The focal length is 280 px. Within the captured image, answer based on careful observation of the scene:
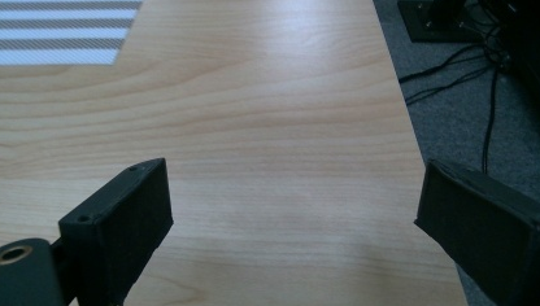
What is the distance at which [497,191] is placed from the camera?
6.8 centimetres

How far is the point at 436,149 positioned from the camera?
1020 millimetres

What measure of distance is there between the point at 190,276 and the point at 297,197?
0.057m

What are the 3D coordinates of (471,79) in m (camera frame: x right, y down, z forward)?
(0.868, -0.316, 1.200)

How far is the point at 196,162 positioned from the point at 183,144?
0.046ft

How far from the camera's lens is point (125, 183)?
0.239 feet

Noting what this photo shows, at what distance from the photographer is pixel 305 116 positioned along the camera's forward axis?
0.514 feet

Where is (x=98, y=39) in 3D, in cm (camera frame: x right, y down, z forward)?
(-11.9, -7.8, 19.4)

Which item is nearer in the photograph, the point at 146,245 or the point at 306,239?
the point at 146,245

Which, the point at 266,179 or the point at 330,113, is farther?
the point at 330,113

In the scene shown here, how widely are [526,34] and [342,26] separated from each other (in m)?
1.508

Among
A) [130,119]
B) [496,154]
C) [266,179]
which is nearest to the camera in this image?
[266,179]

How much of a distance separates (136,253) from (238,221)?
58 mm

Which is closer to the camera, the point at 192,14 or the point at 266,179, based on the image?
the point at 266,179

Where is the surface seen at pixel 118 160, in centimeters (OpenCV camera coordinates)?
(-7.7, 0.4, 14.3)

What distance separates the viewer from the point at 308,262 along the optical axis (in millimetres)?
116

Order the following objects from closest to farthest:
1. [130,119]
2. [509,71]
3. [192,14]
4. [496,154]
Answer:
1. [130,119]
2. [192,14]
3. [496,154]
4. [509,71]

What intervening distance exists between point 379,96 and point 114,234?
0.490 ft

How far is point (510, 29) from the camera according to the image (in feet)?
4.144

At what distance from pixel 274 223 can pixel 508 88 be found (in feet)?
4.836

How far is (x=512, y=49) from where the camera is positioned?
48.97 inches

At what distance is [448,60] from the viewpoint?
4.153ft

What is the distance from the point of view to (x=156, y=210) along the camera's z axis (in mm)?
80
